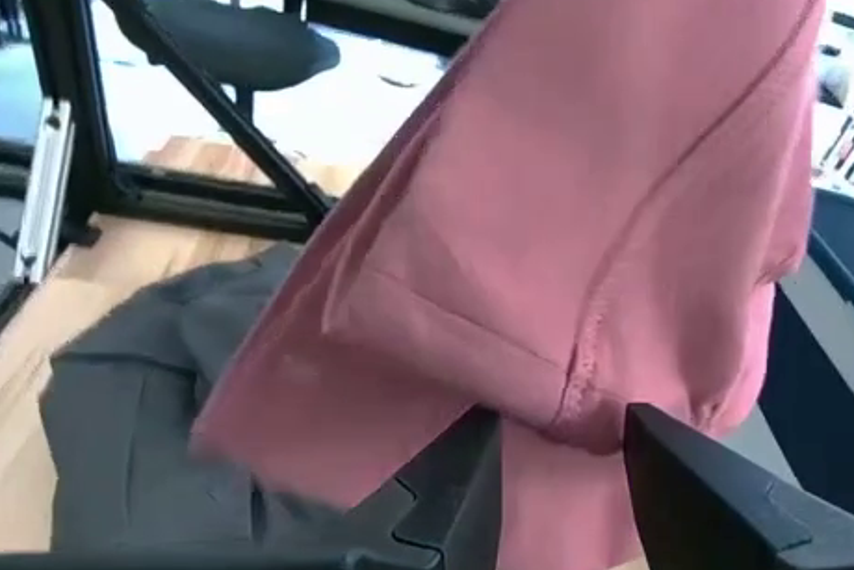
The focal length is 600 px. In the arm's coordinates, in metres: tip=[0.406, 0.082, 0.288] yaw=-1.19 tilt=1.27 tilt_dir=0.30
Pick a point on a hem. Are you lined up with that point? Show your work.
Hem: at (552, 400)
Where the gripper would land, going straight down: (568, 424)
Gap right in the image ≈ -0.005 m
Gap up in the image ≈ 0.000 m
Image right, in the arm's axes = (cos(yaw), sin(yaw)) = (cos(-1.19), sin(-1.19)) = (0.372, -0.928)
Image up, in the arm's axes = (-sin(yaw), cos(yaw)) = (0.928, 0.372)
Move = gap right × image right + gap up × image up = -0.005 × (0.372, -0.928) + 0.000 × (0.928, 0.372) = (-0.002, 0.005) m
Target = tip + move = (0.406, 0.082) + (-0.002, 0.005) = (0.404, 0.087) m
Length of the move = √((-0.002)² + 0.005²) = 0.005 m
Lined up (within 0.02 m)? 0.005 < 0.02, so yes
